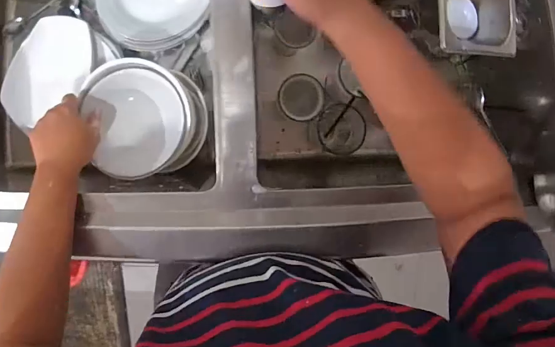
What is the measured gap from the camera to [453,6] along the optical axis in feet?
1.85

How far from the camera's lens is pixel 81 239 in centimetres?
47.6

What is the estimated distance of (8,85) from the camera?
23.90 inches

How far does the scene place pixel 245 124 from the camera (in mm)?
453

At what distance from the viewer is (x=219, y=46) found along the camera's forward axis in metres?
0.44

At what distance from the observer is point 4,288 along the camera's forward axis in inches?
13.06

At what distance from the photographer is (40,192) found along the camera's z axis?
398 millimetres

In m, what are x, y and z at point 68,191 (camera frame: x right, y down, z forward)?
(-0.251, 0.024, 0.420)

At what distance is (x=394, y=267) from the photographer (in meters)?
1.51

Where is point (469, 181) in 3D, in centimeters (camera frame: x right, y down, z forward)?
(16.9, 0.8, 30.7)

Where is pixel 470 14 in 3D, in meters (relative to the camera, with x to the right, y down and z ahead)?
(0.342, -0.256, 0.560)

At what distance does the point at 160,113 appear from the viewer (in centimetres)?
57.7
